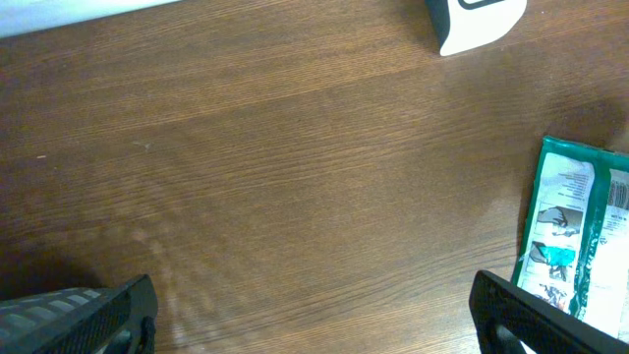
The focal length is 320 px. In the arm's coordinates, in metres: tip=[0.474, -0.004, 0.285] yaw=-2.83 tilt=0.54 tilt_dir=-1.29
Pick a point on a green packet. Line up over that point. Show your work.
Green packet: at (573, 261)
Going straight down, the gripper lands at: (308, 224)
Gap right in the image ≈ 0.319 m
Gap up in the image ≈ -0.040 m
Image right, in the arm's axes = (cos(yaw), sin(yaw)) = (cos(-2.83), sin(-2.83)) = (-0.952, -0.307)
Image up, in the arm's axes = (-sin(yaw), cos(yaw)) = (0.307, -0.952)
Move = gap right · image right + gap up · image up = 0.319 · (-0.952, -0.307) + (-0.040) · (0.307, -0.952) = (-0.316, -0.060) m
Target = tip + move = (0.474, -0.004) + (-0.316, -0.060) = (0.158, -0.064) m
Length of the move = √((-0.316)² + (-0.060)²) = 0.322 m
Lined up to begin with (within 0.02 m)? 0.322 ≥ 0.02, so no
